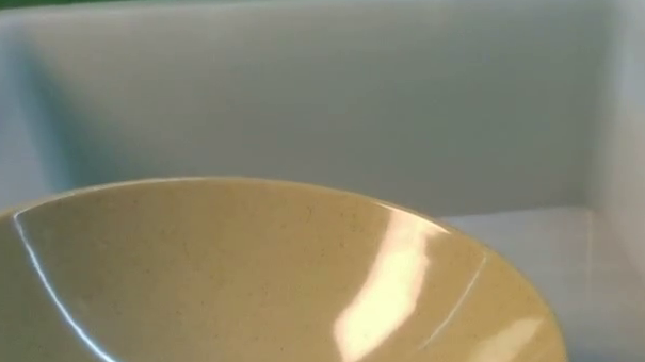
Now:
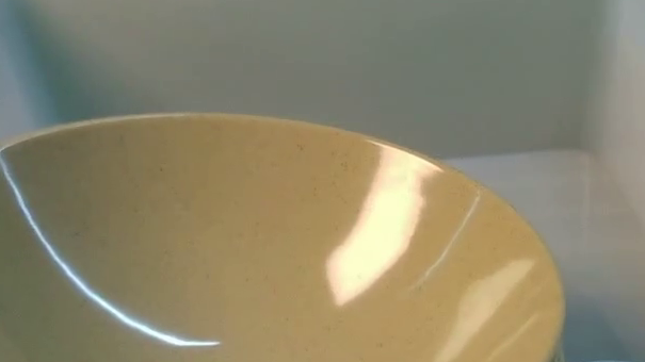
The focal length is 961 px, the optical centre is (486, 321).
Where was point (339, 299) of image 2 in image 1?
[347, 359]
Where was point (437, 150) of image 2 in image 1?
[442, 208]
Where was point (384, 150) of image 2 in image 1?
[391, 212]
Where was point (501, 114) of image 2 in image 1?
[506, 174]
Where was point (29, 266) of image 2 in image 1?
[43, 328]
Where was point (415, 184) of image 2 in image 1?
[421, 245]
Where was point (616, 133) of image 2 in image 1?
[619, 192]
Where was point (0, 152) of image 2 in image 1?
[17, 216]
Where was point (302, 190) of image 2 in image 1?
[311, 251]
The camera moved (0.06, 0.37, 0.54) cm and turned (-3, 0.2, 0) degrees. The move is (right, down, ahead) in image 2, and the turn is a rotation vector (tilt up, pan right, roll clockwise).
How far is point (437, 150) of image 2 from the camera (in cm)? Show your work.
Same point in image 1: (442, 208)
Lens distortion: small
Corrected for the turn = (442, 208) rotated by (3, -0.2, 0) degrees = (438, 157)
Parallax in y = 157 − 150 = 7 px, too small to triangulate
Estimated depth ≈ 63.4 cm
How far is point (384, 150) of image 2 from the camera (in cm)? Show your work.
Same point in image 1: (391, 212)
Lens distortion: small
Corrected for the turn = (391, 212) rotated by (3, -0.2, 0) degrees = (387, 161)
Parallax in y = 161 − 150 = 11 px
Pixels from centre = 161 − 321 = -160 px
Depth = (focal length × move down − pixels from centre × move ahead) ÷ parallax = (961 × 0.37 − (-160) × 0.54) ÷ 11 = (355.57 − (-86.4)) ÷ 11 = 441.97 ÷ 11 = 40.2 cm
